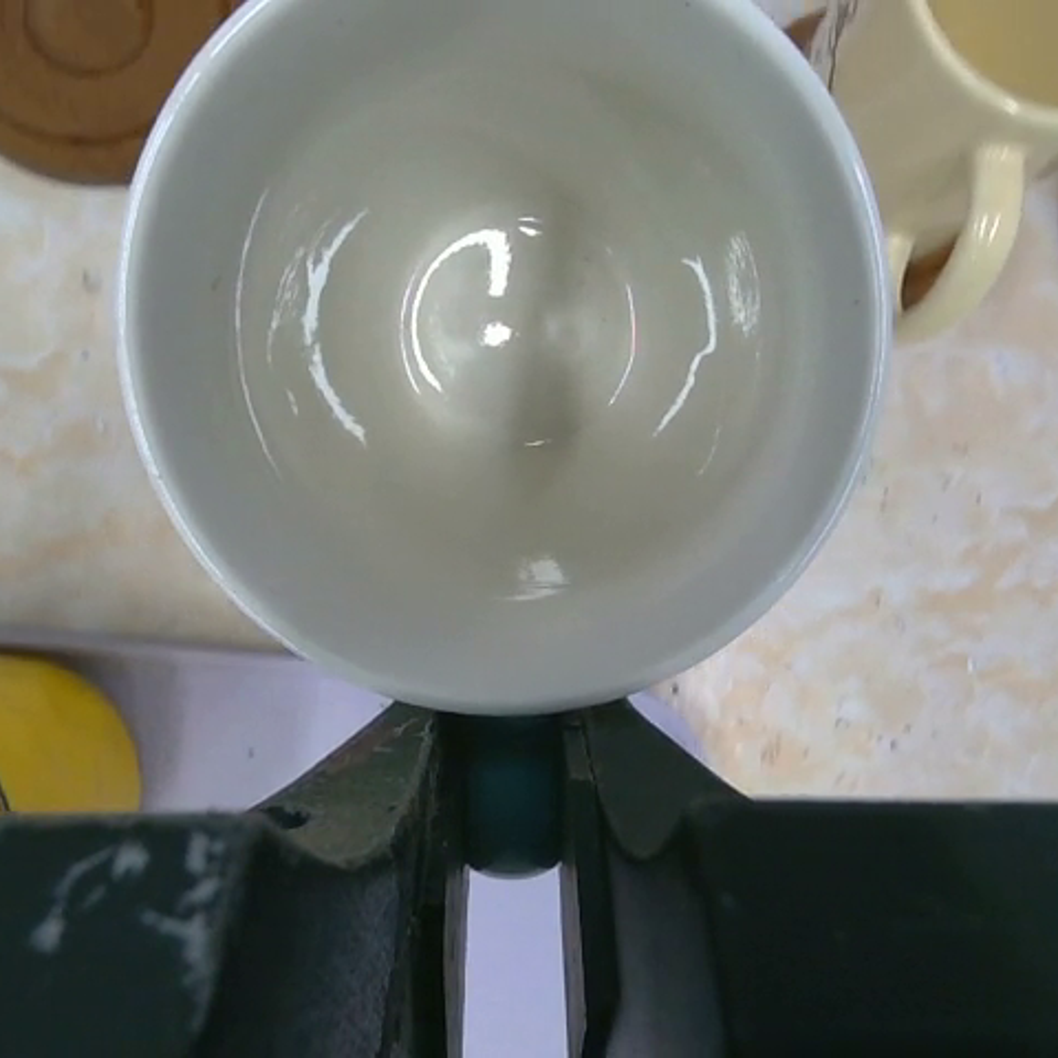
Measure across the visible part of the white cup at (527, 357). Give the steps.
True size ≈ 8.2 cm
Opposite edges: (122, 357), (882, 357)
Apparent size = 882 - 122 = 760 px
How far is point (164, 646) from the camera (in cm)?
27.4
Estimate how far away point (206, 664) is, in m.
0.274
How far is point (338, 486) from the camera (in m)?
0.116
